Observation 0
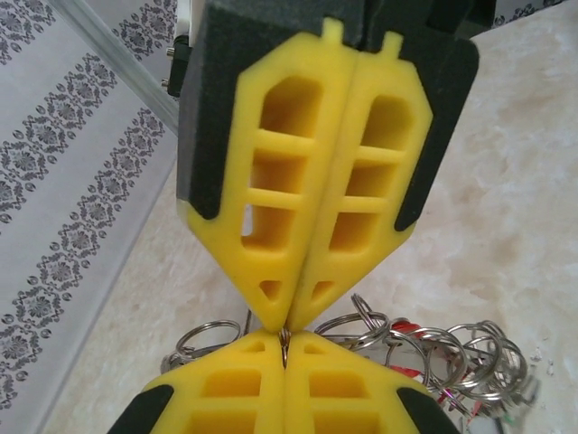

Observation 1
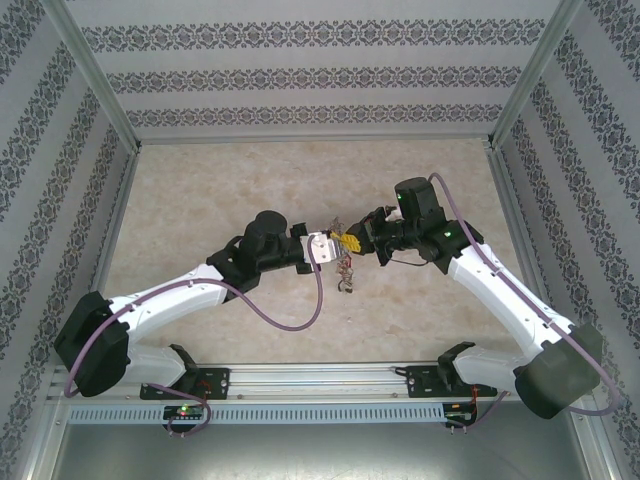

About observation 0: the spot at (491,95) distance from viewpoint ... 399 mm
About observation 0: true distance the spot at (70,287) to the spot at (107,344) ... 133 mm
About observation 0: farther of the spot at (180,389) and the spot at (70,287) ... the spot at (70,287)
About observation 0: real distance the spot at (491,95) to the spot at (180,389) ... 456 mm
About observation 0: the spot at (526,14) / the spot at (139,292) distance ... 668 mm
